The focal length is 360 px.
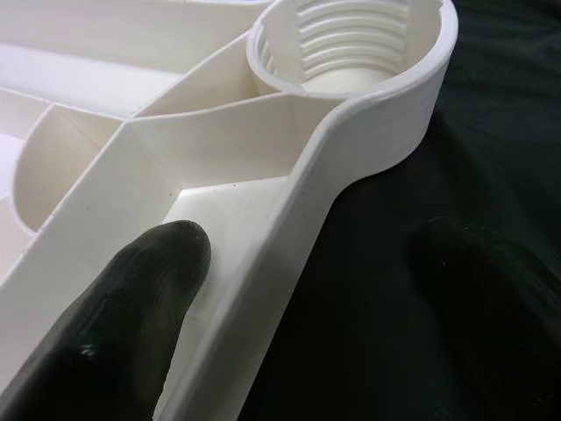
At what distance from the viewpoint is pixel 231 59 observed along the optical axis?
0.120 metres

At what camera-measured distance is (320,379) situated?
88 millimetres

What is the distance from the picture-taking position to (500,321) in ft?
0.206

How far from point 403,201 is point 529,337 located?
60mm

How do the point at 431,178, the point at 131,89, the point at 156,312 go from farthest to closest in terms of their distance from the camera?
the point at 131,89 → the point at 431,178 → the point at 156,312

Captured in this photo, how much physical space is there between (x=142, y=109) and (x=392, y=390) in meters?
0.109

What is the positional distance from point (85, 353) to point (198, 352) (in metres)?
0.018

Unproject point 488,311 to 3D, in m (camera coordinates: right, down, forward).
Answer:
(0.037, 0.019, 0.066)

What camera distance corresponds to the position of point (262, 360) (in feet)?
0.303

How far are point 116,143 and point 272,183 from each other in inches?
1.99

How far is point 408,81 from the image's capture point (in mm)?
85

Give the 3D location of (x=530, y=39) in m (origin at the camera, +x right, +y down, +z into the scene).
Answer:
(0.094, -0.065, 0.140)

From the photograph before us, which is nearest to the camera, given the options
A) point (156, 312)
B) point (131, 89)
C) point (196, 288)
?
point (156, 312)

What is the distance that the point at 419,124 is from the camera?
106 mm

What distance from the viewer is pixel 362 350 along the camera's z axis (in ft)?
0.299

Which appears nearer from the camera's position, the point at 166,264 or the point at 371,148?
the point at 166,264

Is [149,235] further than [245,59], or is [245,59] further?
[245,59]

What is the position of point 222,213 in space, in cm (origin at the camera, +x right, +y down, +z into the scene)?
(-2.2, 0.2, 12.3)

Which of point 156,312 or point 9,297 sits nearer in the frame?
point 156,312

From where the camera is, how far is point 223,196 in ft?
0.418

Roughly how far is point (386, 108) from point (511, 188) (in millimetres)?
49

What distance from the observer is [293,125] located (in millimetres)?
99
